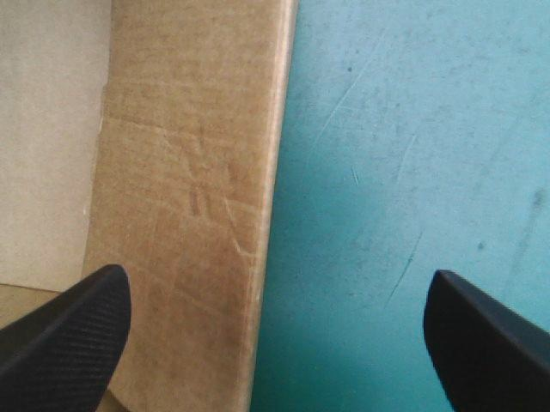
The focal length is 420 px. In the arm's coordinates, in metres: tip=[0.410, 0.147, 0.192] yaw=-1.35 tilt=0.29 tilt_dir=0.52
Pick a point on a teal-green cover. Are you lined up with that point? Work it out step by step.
Teal-green cover: at (413, 173)
Going straight down, the gripper lands at: (293, 228)
Gap right in the image ≈ 0.062 m
Gap up in the image ≈ 0.031 m
Image right, in the arm's axes = (cos(yaw), sin(yaw)) = (cos(-1.35), sin(-1.35)) = (0.219, -0.976)
Image up, in the arm's axes = (-sin(yaw), cos(yaw)) = (0.976, 0.219)
Move = gap right × image right + gap up × image up = 0.062 × (0.219, -0.976) + 0.031 × (0.976, 0.219) = (0.044, -0.054) m
New position = tip + move = (0.410, 0.147) + (0.044, -0.054) = (0.454, 0.093) m
Length of the move = √(0.044² + (-0.054)²) = 0.070 m
Lined up (within 0.02 m)? 0.070 ≥ 0.02, so no
